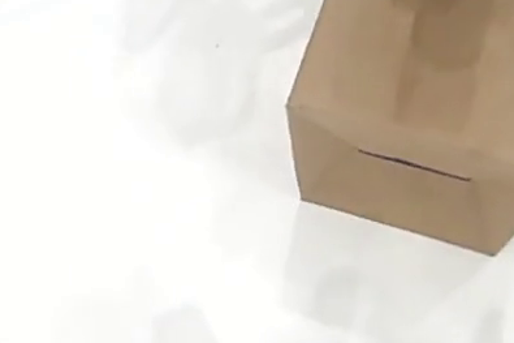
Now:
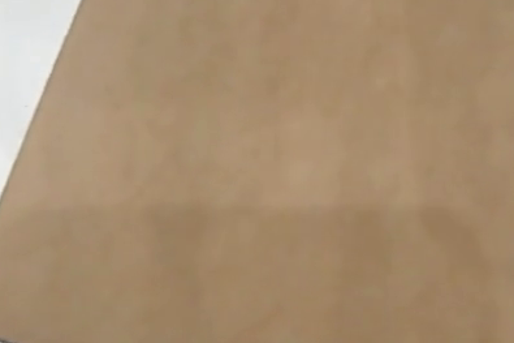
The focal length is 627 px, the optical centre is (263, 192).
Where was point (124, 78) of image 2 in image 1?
[404, 12]
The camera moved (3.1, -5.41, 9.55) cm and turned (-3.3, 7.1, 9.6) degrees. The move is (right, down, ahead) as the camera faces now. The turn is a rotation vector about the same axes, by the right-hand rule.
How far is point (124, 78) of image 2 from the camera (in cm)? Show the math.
In image 1: (404, 12)
Lens distortion: small
With the camera's turn undone = (404, 12) rotated by (3.3, -7.1, -9.6) degrees = (292, -39)
Parallax in x = 292 - 124 = 168 px
Pixels from centre = 292 - 263 = 29 px
Depth = (focal length * move right - pixels from centre * move ahead) / parallax = (627 * 3.1 - 29 * 9.55) / 168 = (1943.7 - 276.95) / 168 = 1666.75 / 168 = 9.9 cm
